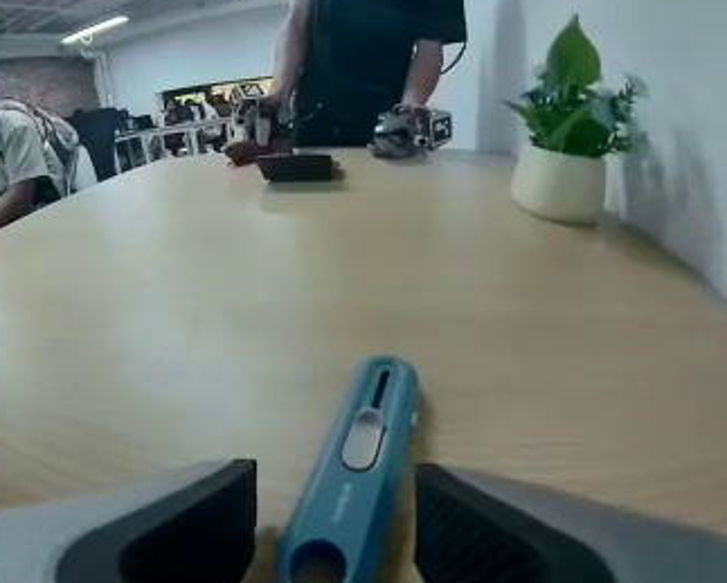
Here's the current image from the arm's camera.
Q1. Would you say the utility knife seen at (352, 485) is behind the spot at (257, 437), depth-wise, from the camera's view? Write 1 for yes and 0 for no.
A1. 0

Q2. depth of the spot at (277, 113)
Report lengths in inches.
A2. 29.3 inches

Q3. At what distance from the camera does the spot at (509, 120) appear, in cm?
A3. 80.0 centimetres

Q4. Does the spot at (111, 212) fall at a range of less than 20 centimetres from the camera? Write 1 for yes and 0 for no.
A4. 0

